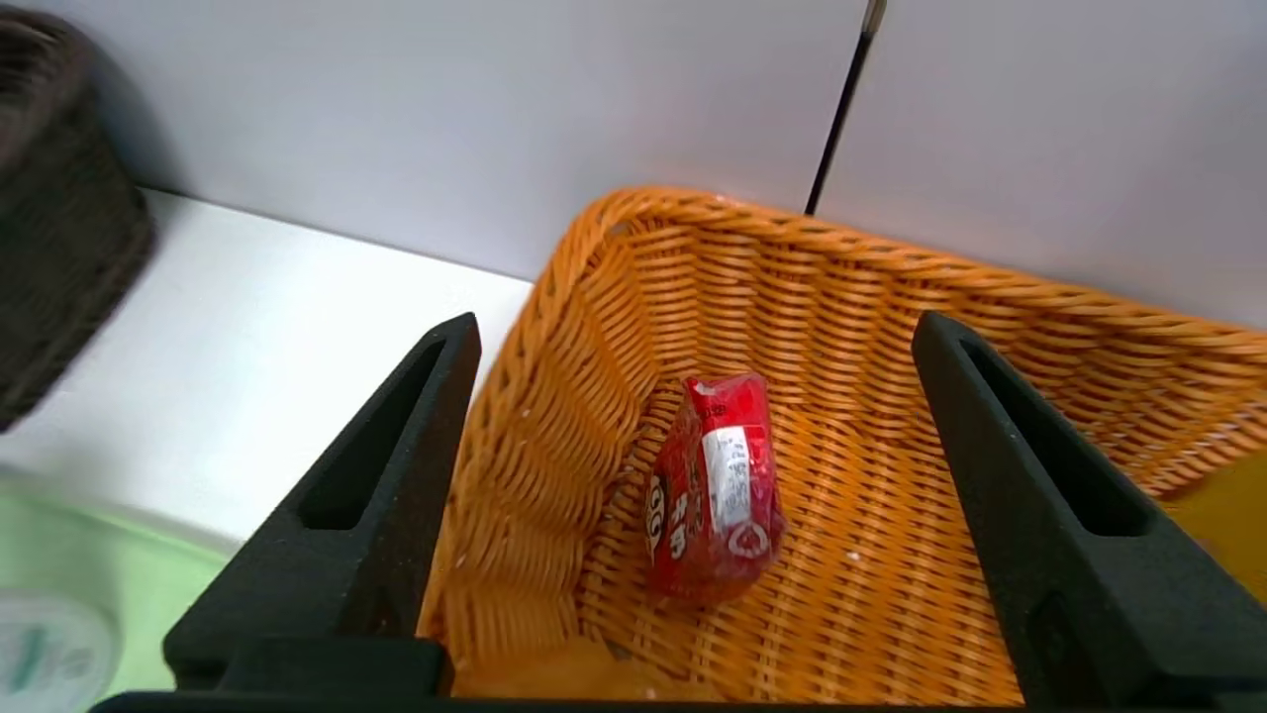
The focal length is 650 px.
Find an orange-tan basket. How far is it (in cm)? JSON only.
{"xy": [706, 285], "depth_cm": 26.1}
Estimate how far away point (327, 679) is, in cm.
6.1
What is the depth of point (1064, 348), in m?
0.227
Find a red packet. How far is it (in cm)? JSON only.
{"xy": [715, 513], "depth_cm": 16.6}
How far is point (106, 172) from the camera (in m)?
0.290
